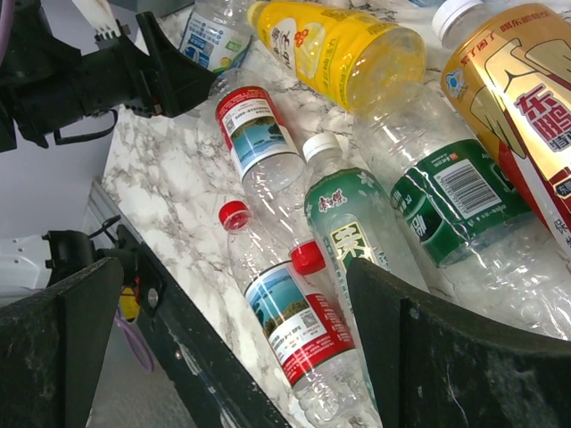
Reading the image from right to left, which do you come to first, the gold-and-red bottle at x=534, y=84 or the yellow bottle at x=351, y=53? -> the gold-and-red bottle
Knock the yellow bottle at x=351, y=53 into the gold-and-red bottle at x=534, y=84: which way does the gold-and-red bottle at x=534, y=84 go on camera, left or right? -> right
